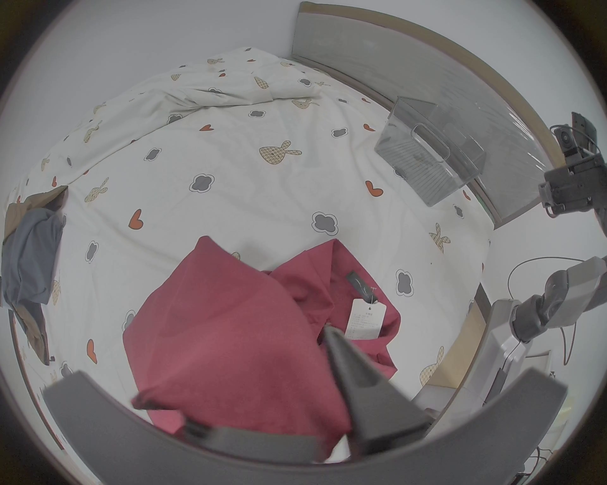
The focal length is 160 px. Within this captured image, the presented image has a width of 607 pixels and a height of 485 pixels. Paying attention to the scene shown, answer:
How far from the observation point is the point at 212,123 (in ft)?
1.07

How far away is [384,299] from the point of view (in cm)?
20.5

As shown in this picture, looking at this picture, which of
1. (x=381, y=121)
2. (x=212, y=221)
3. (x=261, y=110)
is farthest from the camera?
(x=381, y=121)

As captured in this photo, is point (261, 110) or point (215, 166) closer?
point (215, 166)

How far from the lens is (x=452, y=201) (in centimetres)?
36.4

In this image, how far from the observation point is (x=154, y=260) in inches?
7.68

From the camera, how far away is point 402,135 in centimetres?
28.4

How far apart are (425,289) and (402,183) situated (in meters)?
0.24

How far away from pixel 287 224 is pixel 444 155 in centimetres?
33.5

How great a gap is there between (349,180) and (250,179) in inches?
7.50

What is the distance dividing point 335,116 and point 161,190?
480 mm

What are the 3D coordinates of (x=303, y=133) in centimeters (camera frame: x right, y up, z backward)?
(0.0, 26.5, -34.9)

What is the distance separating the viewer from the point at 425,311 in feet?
0.77

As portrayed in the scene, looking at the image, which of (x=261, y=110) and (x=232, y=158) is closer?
(x=232, y=158)

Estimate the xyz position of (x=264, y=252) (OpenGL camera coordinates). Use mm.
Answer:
(-56, -12, -231)

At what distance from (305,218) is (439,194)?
310 millimetres

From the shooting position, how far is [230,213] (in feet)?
0.80

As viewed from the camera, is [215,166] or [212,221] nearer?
[212,221]

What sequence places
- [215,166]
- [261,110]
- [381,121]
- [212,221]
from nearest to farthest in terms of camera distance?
[212,221] → [215,166] → [261,110] → [381,121]

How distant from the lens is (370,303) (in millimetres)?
204

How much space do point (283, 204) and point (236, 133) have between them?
0.23 meters

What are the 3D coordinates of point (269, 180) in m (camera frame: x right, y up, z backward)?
(-0.060, 0.114, -0.280)

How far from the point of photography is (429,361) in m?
0.20
